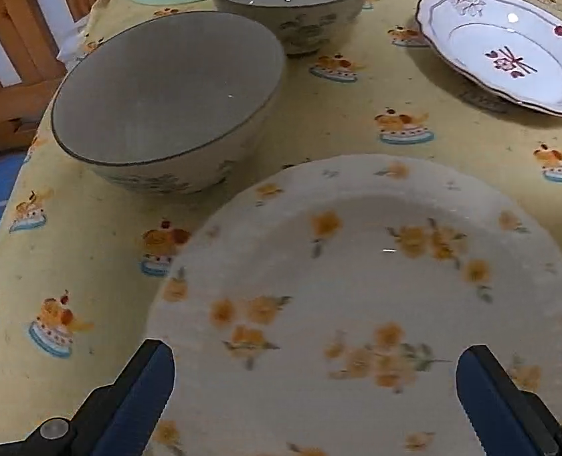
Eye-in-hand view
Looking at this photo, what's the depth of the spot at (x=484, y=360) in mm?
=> 94
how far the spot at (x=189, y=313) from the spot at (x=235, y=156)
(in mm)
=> 76
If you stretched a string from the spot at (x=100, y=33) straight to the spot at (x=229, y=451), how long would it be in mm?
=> 387
